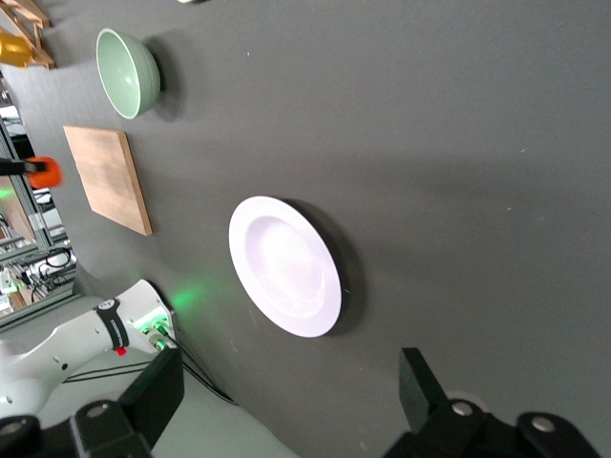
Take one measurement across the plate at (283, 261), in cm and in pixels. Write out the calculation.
Physical size ≈ 21.4 cm
Opposite edges: (250, 197), (319, 335)
Size in pixels = √((319 - 250)² + (335 - 197)²) = 154 px
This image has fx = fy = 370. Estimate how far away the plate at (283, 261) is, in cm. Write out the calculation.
Depth = focal length × physical size / size in pixels = 370 × 21.4 / 154 = 51.4 cm
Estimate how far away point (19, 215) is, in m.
2.026
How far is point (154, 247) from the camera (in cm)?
88.3
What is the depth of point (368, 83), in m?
0.371
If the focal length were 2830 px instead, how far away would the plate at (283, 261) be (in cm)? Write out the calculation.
Depth = focal length × physical size / size in pixels = 2830 × 21.4 / 154 = 393.3 cm
